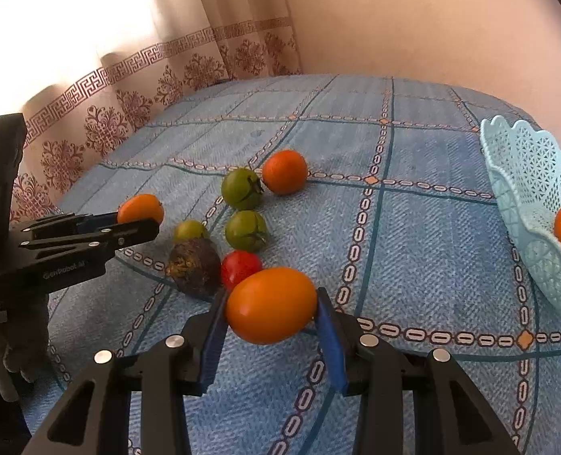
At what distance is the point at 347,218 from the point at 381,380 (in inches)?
5.34

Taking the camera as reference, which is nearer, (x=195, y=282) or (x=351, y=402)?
(x=351, y=402)

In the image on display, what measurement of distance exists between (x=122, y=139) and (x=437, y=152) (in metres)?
0.578

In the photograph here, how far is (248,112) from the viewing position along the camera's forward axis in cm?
36.3

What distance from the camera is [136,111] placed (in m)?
0.522

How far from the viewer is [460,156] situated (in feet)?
0.660

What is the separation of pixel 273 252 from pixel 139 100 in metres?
0.601

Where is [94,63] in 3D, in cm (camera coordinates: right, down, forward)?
(-37.9, -34.7, 31.5)

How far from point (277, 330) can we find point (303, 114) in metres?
0.304

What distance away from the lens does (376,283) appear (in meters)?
0.140

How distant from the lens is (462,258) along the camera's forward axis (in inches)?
5.21

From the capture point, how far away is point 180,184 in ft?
0.850

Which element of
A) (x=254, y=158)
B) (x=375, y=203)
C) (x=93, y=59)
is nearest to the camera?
(x=375, y=203)

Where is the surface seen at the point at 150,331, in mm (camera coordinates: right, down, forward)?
(-89, 72, 144)

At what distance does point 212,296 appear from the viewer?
15.2 centimetres

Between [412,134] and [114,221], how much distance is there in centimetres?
32.1

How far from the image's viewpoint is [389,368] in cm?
6.2

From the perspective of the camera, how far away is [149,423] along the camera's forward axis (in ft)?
0.129

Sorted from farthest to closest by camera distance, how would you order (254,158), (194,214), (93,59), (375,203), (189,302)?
(93,59), (254,158), (194,214), (375,203), (189,302)

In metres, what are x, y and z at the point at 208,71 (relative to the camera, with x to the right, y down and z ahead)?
(-0.212, -0.478, 0.623)

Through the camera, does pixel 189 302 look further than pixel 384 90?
No

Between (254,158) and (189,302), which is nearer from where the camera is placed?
(189,302)

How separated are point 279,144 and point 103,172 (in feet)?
1.021
